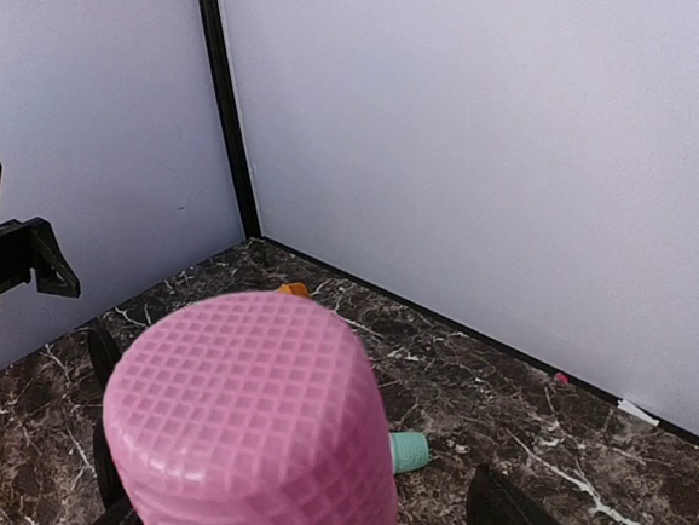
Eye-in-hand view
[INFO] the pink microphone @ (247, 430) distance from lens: 0.042 m
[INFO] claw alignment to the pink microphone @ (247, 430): 0.008 m left; 0.055 m up
